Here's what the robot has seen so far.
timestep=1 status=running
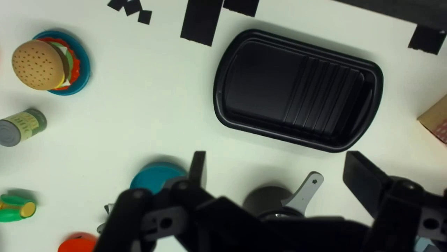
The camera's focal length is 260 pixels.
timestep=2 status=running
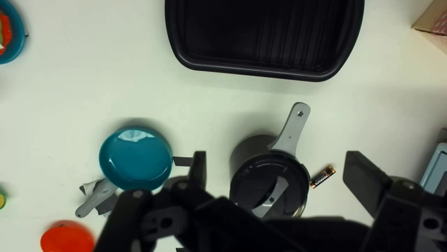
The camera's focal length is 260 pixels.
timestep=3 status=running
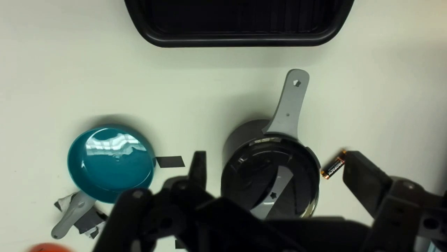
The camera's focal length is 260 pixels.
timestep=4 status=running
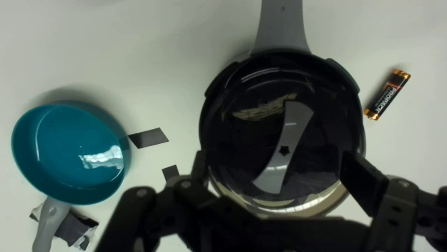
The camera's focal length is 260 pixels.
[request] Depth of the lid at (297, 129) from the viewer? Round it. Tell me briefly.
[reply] Close to 0.16 m.
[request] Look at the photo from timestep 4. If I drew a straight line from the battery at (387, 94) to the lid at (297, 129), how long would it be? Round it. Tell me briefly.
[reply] About 0.13 m.
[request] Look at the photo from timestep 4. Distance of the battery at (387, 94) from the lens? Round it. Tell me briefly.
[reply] Estimated at 0.24 m.
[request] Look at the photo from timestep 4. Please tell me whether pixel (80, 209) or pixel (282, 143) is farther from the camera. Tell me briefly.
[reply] Pixel (80, 209) lies farther out.
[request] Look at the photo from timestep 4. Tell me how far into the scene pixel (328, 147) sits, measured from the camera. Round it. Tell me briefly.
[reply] Its depth is about 0.17 m.
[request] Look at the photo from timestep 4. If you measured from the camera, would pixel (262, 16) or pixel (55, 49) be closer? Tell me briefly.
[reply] Should be pixel (262, 16).
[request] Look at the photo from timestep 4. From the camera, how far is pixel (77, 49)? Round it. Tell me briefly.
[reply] It's roughly 0.24 m from the lens.
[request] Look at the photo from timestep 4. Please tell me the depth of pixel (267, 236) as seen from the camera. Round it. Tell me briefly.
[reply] The camera is 0.08 m from pixel (267, 236).
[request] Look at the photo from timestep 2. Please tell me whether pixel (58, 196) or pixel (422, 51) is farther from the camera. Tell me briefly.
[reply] The farther one is pixel (58, 196).
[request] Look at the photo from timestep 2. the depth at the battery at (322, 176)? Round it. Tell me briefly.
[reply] Looks like 0.44 m.
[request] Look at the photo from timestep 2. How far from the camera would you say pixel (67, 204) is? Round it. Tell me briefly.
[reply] Roughly 0.46 m.
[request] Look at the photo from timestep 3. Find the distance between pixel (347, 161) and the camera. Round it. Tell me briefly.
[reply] That's 0.16 m.
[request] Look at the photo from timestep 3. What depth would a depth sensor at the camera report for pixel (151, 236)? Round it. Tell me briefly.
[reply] I'd say 0.11 m.
